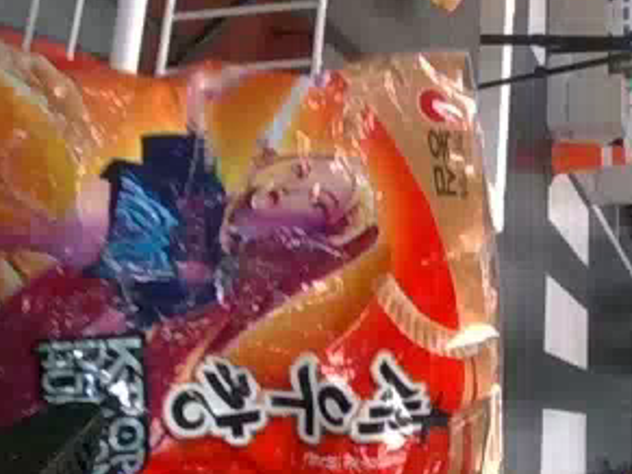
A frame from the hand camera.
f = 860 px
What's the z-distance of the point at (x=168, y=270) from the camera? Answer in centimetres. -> 28.3 centimetres
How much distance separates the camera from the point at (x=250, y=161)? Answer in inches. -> 11.8 inches
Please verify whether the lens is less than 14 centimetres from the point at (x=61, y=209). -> no
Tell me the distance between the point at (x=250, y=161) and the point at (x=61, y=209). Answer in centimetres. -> 6.2 centimetres
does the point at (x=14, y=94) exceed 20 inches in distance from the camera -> no
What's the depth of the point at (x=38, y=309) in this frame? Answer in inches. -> 10.7 inches
